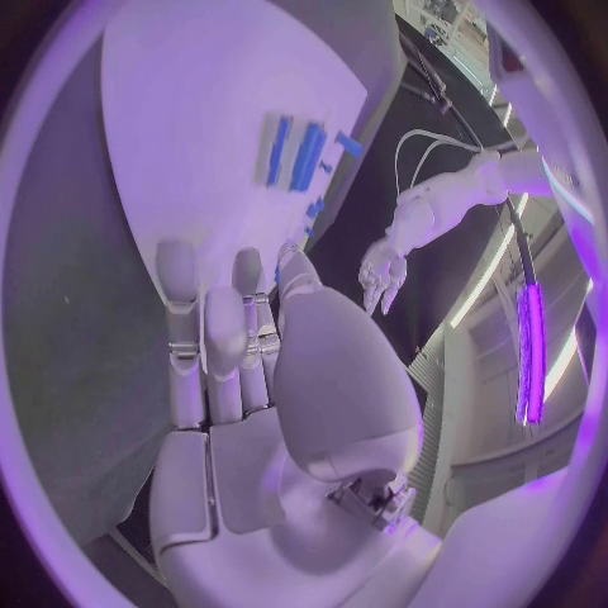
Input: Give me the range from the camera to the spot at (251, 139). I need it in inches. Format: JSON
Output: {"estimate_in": 4.1}
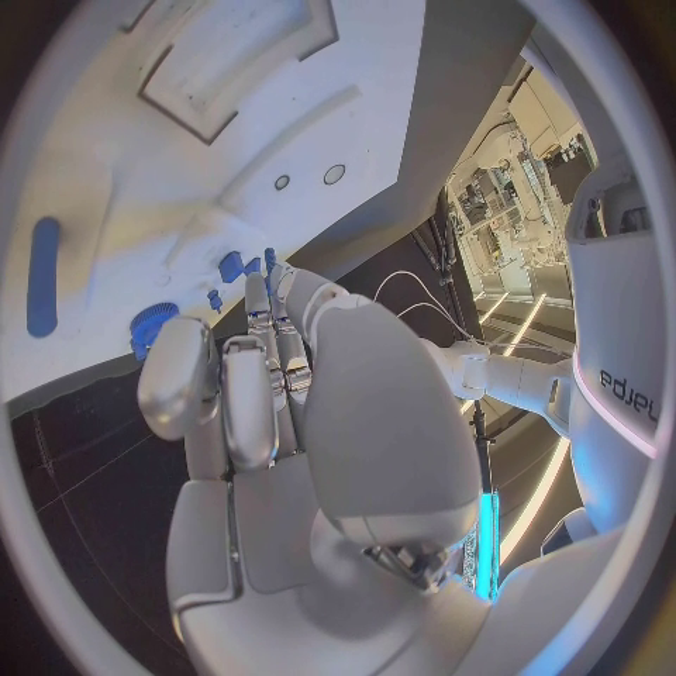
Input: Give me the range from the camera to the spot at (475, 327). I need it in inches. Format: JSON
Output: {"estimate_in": 46.6}
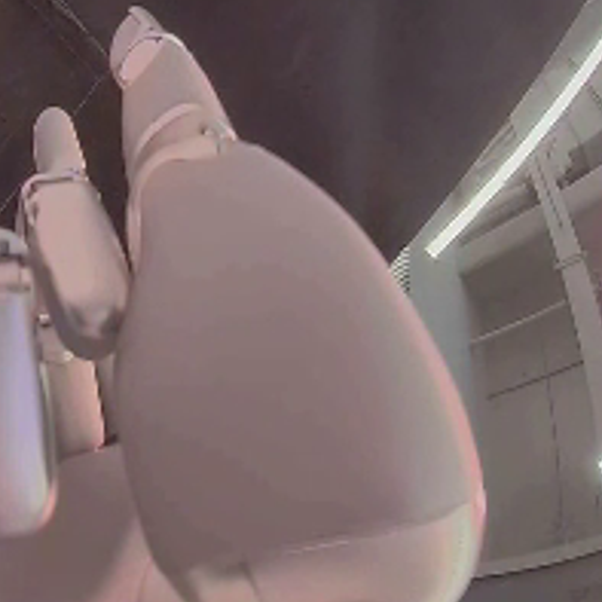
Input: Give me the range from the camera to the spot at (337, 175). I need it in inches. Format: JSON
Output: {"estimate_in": 44.7}
